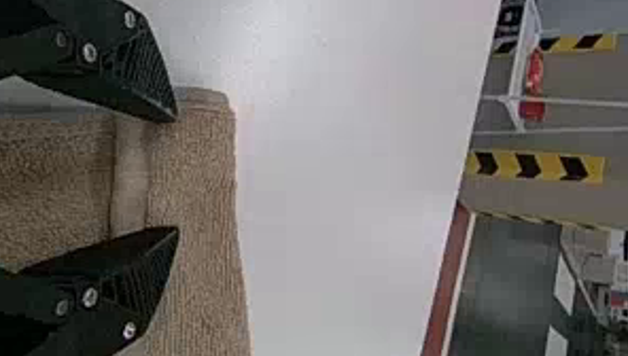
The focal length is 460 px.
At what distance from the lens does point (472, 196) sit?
8.578 feet

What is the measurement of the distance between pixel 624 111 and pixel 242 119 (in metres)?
2.12

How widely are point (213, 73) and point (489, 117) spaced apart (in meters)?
2.17

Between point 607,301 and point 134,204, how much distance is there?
47.730 feet

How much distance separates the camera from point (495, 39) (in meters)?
2.36

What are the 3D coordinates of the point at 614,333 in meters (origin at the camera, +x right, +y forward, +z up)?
(8.394, 12.409, -4.364)

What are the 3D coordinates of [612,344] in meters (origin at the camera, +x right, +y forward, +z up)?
(8.311, 12.379, -4.647)

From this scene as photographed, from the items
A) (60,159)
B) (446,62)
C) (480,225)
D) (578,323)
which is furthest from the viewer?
(578,323)

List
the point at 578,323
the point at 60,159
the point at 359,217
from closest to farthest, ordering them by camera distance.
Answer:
the point at 60,159, the point at 359,217, the point at 578,323

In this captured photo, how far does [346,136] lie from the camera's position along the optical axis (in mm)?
350

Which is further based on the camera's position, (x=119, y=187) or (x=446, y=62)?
(x=446, y=62)

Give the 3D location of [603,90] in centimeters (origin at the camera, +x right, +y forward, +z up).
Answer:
(127.9, 195.1, 38.9)

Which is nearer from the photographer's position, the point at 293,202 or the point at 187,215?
the point at 187,215

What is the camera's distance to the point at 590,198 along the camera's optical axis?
209.4cm

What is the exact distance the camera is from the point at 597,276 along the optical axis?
7.18 metres

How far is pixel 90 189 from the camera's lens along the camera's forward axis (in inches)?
8.37

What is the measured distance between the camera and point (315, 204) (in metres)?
0.33

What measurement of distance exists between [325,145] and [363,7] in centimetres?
11.6

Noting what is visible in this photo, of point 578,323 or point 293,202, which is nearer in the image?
point 293,202

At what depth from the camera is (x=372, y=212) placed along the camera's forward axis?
1.250 feet

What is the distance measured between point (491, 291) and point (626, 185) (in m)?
1.90

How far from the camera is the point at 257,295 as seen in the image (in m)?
0.29

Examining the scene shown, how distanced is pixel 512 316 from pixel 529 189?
240.9cm
